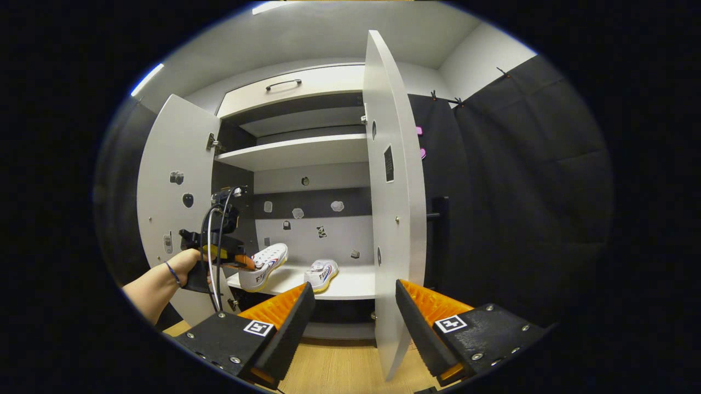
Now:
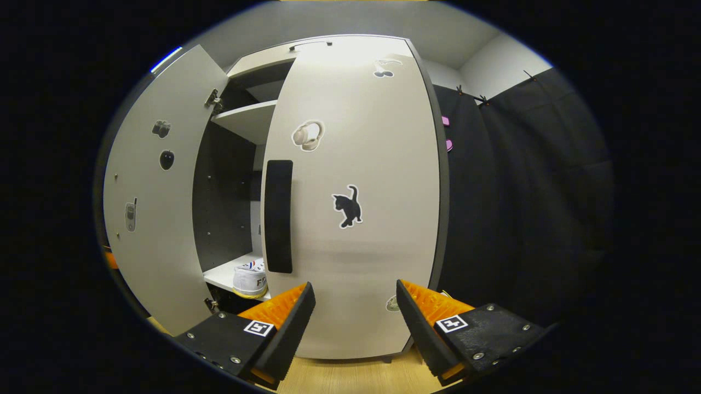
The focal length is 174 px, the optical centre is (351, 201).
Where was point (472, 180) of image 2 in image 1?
[447, 184]
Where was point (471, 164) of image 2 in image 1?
[446, 169]
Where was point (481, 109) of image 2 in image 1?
[455, 112]
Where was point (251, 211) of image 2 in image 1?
[256, 227]
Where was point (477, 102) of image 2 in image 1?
[452, 105]
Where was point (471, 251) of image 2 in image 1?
[452, 248]
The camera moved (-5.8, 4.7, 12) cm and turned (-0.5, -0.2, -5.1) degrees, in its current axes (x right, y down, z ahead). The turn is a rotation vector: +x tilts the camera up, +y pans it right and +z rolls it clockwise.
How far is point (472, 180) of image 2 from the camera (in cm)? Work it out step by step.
Same point in image 1: (447, 184)
Lens distortion: too large to triangulate
Depth by eye ≈ 63.8 cm
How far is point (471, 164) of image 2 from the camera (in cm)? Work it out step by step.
Same point in image 1: (446, 169)
Lens distortion: too large to triangulate
Depth by eye ≈ 64.3 cm
